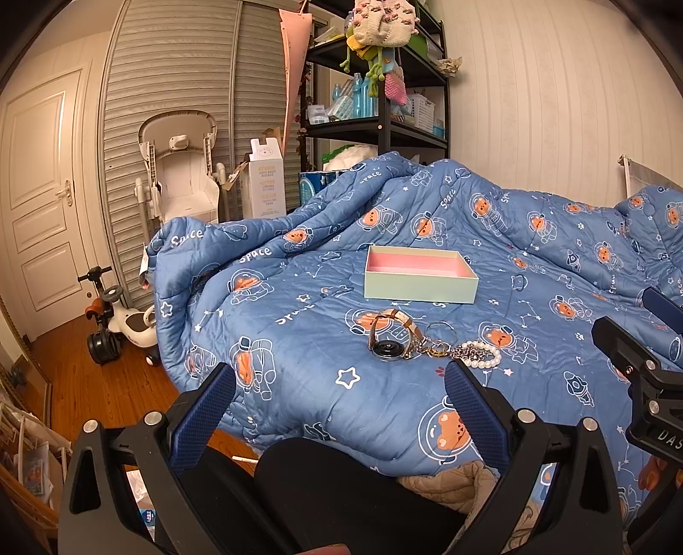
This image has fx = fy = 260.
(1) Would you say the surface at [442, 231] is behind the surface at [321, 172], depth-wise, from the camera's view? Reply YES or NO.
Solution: NO
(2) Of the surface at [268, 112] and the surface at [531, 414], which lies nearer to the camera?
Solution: the surface at [531, 414]
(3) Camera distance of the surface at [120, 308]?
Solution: 44.0 inches
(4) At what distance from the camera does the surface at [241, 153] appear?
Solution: 60.5 inches
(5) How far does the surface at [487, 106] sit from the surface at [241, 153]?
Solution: 64.2 inches
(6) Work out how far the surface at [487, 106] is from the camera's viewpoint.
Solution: 43.7 inches
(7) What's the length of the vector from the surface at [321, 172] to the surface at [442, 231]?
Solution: 18.0 inches
